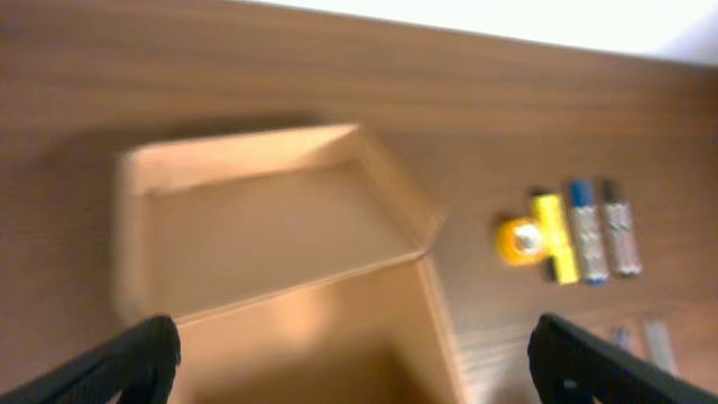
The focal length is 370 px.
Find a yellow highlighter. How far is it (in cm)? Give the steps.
Pixel: (546, 203)
Edge pixels: (543, 191), (566, 283)
Apparent size = √((566 − 543)² + (283 − 191)²) = 95 px
Actual size ≈ 11.8 cm
Depth = focal length × actual size / apparent size = 370 × 11.8 / 95 = 46.0 cm
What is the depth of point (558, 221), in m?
0.46
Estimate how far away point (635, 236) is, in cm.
52.8
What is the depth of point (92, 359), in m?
0.07
